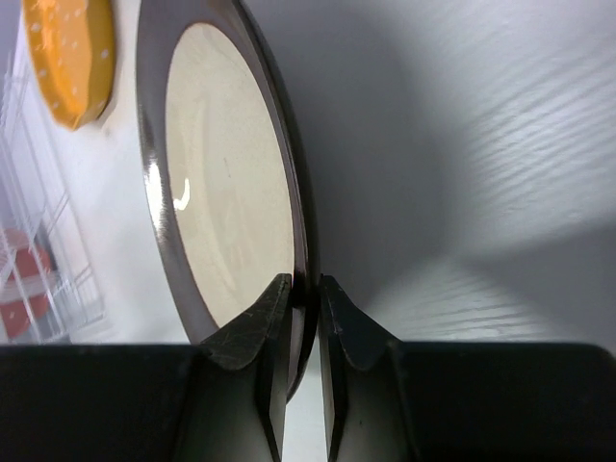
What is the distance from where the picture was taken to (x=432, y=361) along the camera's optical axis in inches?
1.29

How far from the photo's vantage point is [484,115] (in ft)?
0.44

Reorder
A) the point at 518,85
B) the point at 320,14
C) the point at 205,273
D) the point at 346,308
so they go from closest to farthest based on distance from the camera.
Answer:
the point at 346,308
the point at 518,85
the point at 320,14
the point at 205,273

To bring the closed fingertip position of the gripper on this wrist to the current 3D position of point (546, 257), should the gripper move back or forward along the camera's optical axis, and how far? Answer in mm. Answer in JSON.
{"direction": "back", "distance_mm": 21}

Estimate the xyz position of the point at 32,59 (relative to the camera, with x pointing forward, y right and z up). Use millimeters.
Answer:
(428, -311, 195)

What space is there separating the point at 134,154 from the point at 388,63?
26.9 centimetres

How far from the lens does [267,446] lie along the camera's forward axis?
7.3 cm

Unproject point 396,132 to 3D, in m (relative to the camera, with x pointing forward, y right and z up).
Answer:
(0.158, 0.038, 0.041)

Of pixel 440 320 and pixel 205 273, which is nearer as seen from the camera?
pixel 440 320

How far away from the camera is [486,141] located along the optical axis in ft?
0.44

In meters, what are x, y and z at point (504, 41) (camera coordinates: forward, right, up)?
(0.123, 0.066, 0.062)

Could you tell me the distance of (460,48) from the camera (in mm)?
133

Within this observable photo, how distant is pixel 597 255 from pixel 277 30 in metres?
0.17

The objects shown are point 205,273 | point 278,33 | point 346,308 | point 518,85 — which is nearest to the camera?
point 346,308

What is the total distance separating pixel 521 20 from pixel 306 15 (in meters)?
0.10

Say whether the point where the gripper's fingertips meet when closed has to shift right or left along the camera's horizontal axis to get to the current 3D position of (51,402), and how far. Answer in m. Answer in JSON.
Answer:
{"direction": "left", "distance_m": 0.021}

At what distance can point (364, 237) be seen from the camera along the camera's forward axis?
0.18 metres

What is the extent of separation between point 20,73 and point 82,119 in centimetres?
32.0

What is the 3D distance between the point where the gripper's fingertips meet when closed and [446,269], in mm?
59

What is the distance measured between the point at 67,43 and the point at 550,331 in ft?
1.54

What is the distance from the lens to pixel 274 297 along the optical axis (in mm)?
114

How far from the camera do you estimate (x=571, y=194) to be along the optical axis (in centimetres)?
12.0

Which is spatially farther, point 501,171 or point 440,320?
point 440,320

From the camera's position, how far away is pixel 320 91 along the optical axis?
0.596ft

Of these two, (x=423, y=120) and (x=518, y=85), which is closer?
(x=518, y=85)

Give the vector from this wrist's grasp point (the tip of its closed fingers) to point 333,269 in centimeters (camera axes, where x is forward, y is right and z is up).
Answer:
(5.0, 1.5, 0.0)

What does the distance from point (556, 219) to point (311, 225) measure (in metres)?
0.08
